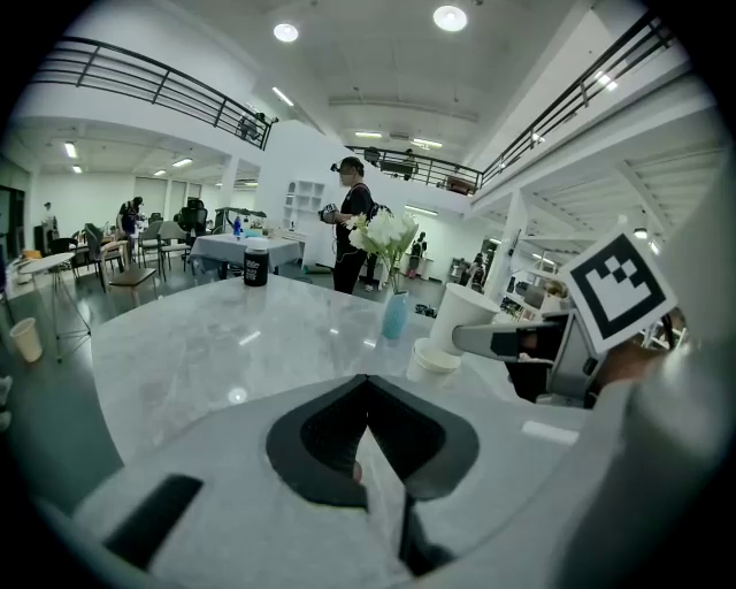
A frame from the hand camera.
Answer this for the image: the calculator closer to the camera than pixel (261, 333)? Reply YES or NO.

I don't see any calculator in this image.

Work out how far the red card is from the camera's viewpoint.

I can't tell, because I don't see any red card.

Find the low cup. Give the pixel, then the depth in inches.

(435, 358), 8.8 inches

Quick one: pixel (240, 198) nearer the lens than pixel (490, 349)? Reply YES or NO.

NO.

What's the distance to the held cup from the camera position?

6.8 inches.

